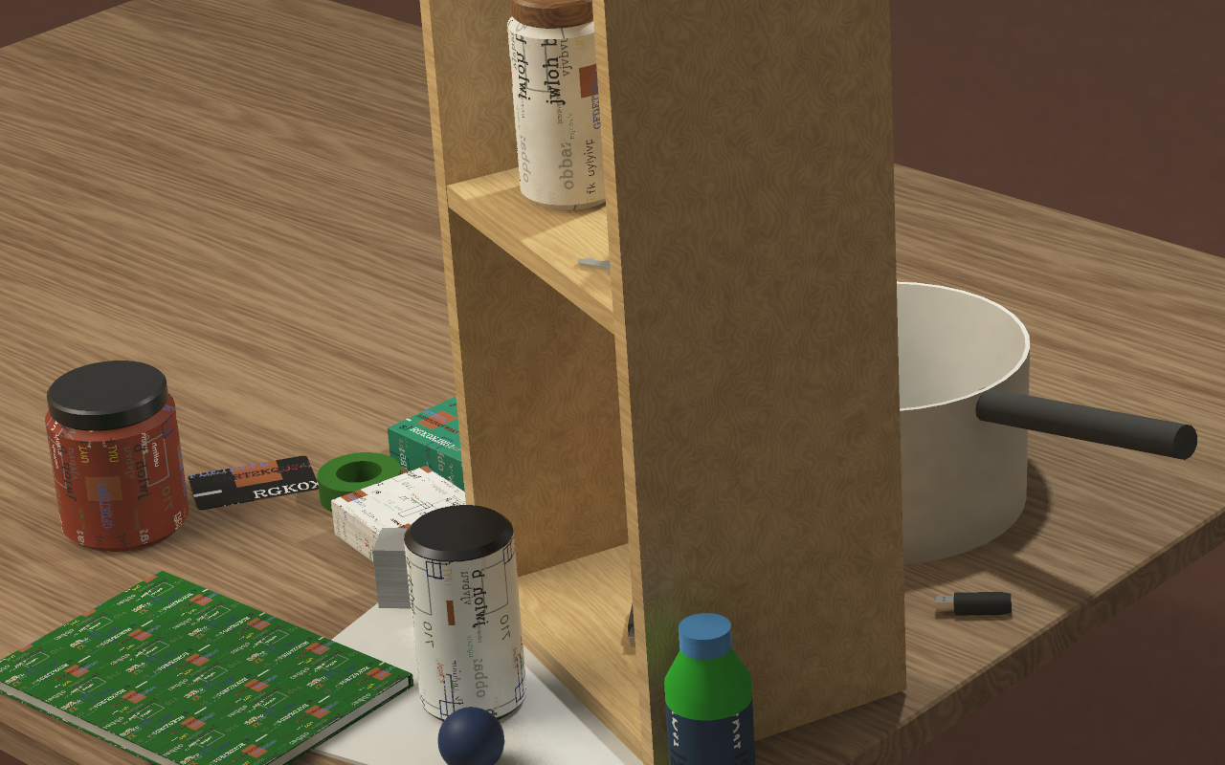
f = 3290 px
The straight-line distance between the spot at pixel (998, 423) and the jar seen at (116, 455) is 2 ft.
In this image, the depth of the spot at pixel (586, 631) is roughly 7 ft.
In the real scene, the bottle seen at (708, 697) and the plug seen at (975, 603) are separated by 1 ft, point to point.
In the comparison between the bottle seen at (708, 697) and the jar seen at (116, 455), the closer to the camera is the bottle.
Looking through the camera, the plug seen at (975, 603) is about 7 ft away.
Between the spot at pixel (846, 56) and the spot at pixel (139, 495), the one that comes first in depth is the spot at pixel (846, 56).
